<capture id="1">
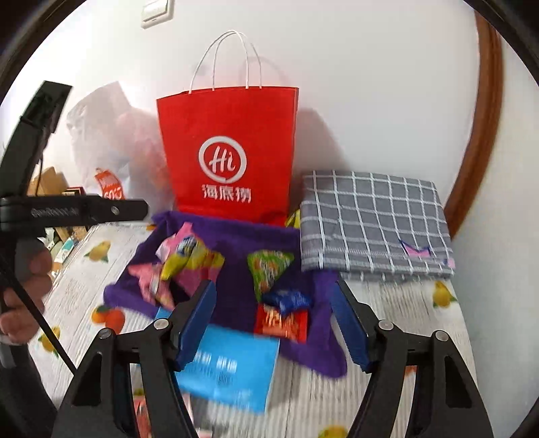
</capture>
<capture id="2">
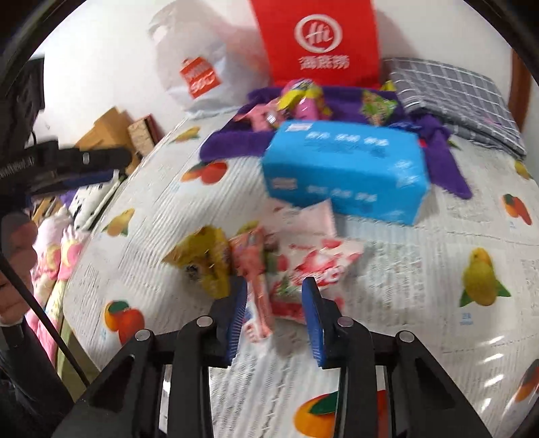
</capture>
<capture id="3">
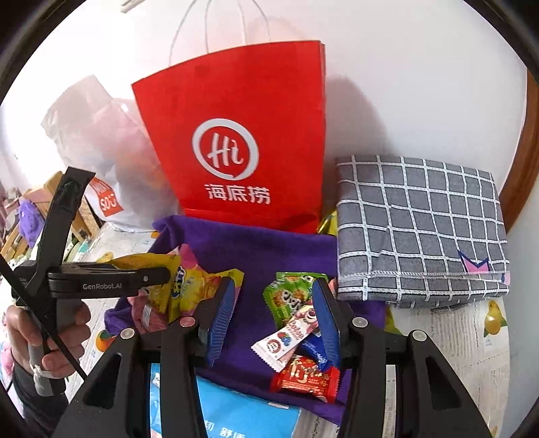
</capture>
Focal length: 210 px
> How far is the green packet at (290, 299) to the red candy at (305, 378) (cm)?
8.9
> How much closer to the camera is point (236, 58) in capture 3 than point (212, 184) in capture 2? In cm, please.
13.0
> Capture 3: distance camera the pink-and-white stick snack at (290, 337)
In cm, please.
19.0
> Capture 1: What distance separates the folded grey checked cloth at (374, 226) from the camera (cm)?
35.9
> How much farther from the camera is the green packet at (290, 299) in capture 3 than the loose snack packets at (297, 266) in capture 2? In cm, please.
5.3
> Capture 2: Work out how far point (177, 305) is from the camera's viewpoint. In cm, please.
17.7
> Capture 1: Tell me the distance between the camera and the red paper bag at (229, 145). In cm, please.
29.9
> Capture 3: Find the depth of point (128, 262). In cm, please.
19.3
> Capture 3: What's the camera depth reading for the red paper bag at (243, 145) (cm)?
21.4
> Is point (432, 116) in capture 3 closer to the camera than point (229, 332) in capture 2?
no
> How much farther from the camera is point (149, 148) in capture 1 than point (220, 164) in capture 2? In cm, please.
4.7
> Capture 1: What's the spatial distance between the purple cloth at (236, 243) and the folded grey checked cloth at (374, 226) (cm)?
26.3
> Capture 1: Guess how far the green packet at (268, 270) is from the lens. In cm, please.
30.5
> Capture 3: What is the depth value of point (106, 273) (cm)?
11.8
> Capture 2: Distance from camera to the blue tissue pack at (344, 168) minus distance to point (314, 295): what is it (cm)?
6.6
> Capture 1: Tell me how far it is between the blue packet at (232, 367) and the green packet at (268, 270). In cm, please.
15.6
